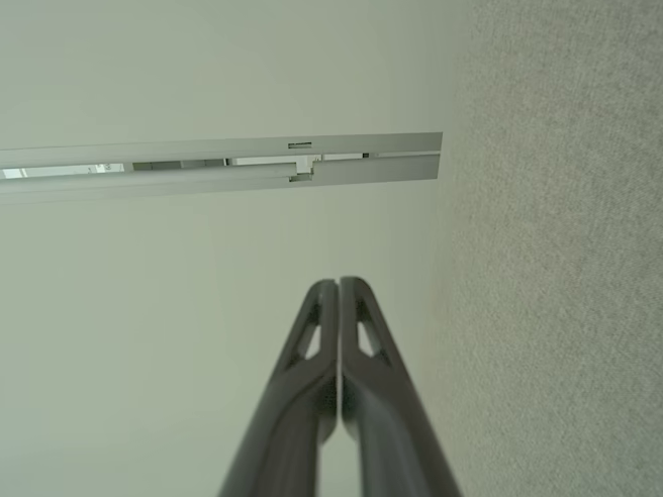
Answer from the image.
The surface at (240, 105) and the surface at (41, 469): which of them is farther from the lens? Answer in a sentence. Comparing how far the surface at (240, 105) and the surface at (41, 469) are from the camera, the farther is the surface at (41, 469).
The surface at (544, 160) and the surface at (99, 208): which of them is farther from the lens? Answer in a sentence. Comparing how far the surface at (544, 160) and the surface at (99, 208) are from the camera, the farther is the surface at (99, 208).
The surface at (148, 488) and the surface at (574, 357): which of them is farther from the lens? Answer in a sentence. Comparing how far the surface at (148, 488) and the surface at (574, 357) are from the camera, the farther is the surface at (148, 488).
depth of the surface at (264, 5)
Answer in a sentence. The surface at (264, 5) is at a depth of 652 mm.
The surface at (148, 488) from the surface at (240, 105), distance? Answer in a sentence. A string stretched from the surface at (148, 488) to the surface at (240, 105) would measure 935 mm.
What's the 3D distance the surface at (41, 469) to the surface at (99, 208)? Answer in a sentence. The distance from the surface at (41, 469) to the surface at (99, 208) is 697 mm.
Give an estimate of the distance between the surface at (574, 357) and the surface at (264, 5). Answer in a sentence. The real-world distance between the surface at (574, 357) and the surface at (264, 5) is approximately 596 mm.
